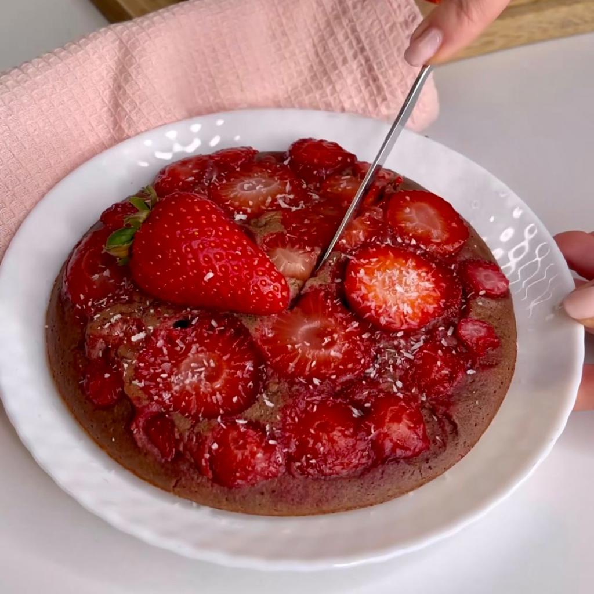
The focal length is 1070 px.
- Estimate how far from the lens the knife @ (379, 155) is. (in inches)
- Somewhere near 14.4 inches.
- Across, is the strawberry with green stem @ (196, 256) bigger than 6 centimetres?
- No.
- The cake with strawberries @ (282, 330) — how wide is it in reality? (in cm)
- Around 14.9 centimetres, I'd say.
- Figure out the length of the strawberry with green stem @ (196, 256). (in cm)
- Estimated 5.7 centimetres.
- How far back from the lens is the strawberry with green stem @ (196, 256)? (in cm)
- Approximately 33.1 centimetres.
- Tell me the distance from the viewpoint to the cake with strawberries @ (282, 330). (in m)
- It's 0.339 metres away.
